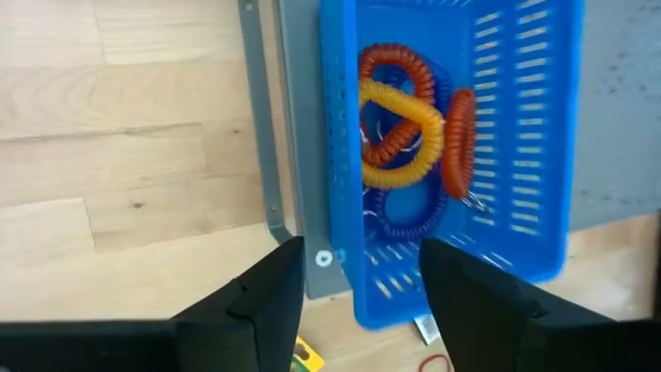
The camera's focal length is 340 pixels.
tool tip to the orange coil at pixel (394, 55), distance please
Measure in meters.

0.107 meters.

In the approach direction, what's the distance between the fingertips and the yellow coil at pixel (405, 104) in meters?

0.072 meters.

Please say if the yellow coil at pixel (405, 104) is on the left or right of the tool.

Right.

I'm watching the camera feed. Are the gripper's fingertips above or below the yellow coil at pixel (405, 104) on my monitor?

Below.

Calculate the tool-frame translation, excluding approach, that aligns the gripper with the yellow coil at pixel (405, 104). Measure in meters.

0.025 meters to the right / 0.039 meters up.

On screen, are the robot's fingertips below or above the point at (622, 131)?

Below.

